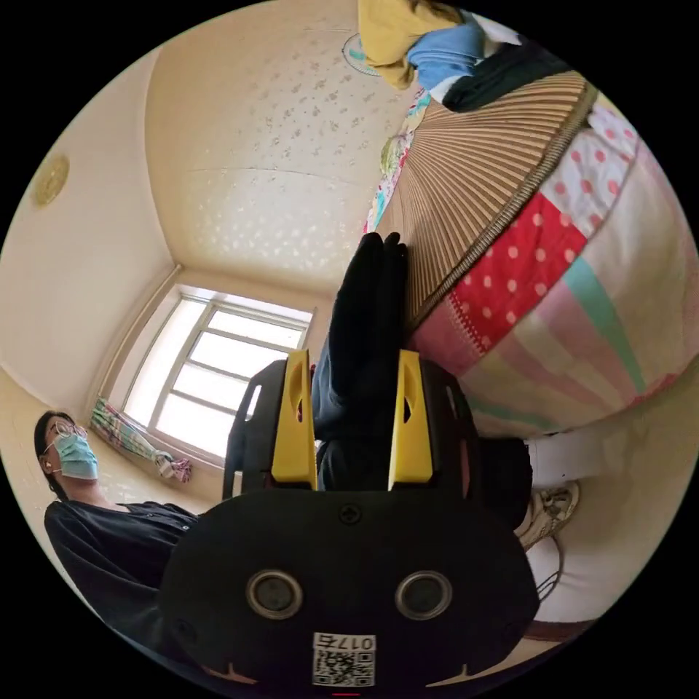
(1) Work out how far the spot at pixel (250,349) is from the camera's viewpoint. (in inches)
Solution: 82 in.
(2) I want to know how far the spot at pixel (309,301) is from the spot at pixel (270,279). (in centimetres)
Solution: 55 cm.
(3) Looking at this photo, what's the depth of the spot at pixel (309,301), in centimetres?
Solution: 224 cm.
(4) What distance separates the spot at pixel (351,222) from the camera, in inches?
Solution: 58 in.
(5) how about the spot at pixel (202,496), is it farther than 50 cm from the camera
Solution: Yes.
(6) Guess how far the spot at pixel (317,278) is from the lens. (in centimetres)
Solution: 209 cm.
